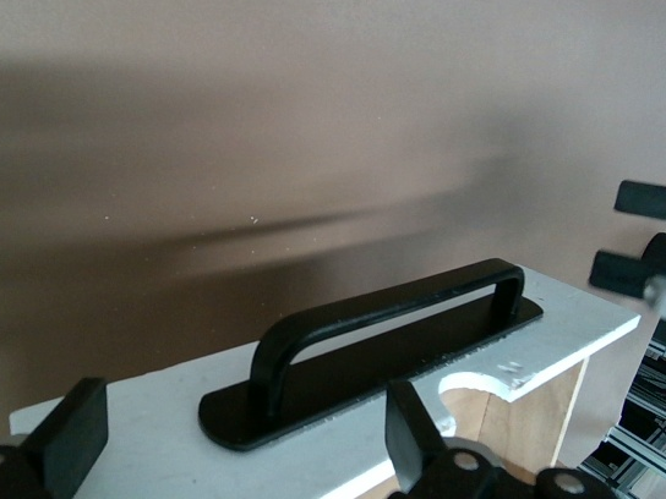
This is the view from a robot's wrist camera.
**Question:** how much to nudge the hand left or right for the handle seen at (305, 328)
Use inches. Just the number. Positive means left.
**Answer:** -0.8

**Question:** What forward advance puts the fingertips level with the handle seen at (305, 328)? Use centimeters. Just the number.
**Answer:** 2.4

